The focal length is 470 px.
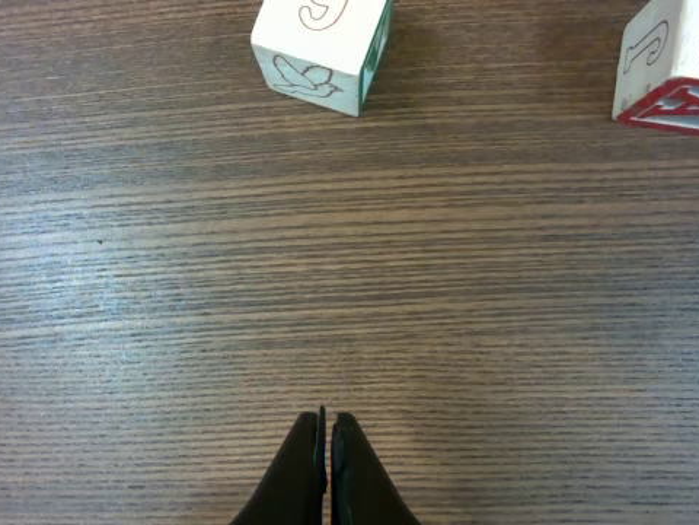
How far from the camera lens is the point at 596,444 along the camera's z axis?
14.3 cm

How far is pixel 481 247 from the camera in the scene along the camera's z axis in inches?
5.87

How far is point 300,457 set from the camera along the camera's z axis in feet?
0.23

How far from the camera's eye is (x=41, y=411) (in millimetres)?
145

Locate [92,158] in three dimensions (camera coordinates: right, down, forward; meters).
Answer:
(-0.086, -0.035, 0.154)

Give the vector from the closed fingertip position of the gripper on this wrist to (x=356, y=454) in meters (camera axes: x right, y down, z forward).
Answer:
(0.006, -0.005, -0.022)

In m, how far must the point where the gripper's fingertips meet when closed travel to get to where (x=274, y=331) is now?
0.06

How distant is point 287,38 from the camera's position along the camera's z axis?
0.411 feet

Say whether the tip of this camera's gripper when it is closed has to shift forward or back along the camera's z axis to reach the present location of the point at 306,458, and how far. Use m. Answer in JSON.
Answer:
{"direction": "back", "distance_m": 0.024}

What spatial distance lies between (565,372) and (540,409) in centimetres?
1.3

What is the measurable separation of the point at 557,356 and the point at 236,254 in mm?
104

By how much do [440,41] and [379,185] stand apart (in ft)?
0.17

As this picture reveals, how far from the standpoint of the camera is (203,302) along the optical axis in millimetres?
148

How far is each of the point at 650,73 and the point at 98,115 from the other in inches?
6.64

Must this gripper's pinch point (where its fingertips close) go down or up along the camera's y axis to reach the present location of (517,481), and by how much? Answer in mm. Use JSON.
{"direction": "down", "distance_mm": 31}

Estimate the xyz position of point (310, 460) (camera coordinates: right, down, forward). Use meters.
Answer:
(-0.006, 0.030, 0.072)

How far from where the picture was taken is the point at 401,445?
0.470ft

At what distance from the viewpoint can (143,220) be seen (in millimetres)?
151

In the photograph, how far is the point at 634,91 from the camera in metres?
0.14

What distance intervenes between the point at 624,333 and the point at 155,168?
0.16m

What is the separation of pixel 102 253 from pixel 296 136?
0.07 meters

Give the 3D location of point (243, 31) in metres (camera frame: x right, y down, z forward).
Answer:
(-0.036, -0.078, 0.158)
